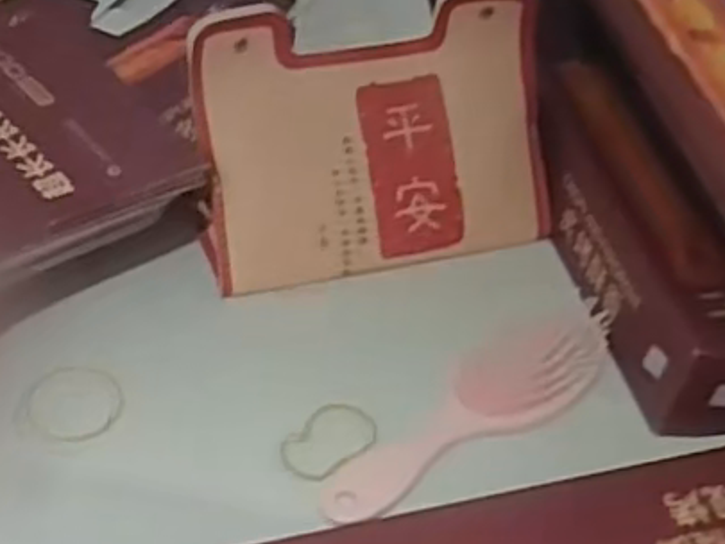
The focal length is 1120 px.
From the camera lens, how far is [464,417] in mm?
543

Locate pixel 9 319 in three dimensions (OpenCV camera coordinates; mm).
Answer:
(-178, 24, 558)

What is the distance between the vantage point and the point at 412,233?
61.6 centimetres

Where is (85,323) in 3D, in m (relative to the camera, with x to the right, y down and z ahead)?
(-0.141, 0.026, 0.564)

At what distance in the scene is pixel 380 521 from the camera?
49.4 centimetres

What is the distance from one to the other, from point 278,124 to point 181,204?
80 mm

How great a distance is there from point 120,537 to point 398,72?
0.29 metres

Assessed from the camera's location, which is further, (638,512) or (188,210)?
(188,210)

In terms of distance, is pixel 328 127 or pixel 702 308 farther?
pixel 328 127

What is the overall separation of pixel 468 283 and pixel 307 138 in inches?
4.56

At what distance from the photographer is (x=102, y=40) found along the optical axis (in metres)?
0.68

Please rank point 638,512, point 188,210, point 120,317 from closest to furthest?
1. point 638,512
2. point 120,317
3. point 188,210

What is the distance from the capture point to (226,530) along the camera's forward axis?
481mm

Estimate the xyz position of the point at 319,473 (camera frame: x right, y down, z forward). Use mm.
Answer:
(-20, 91, 510)

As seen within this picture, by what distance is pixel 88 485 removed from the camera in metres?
0.49

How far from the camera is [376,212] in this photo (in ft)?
2.00

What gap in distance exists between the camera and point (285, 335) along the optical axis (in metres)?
0.57

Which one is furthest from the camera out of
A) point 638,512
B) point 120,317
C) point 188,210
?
point 188,210

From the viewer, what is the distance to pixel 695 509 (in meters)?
0.51

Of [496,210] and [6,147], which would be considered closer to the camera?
[6,147]

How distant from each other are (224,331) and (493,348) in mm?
137

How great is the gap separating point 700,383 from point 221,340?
0.23 meters

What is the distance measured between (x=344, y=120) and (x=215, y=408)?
0.573 feet
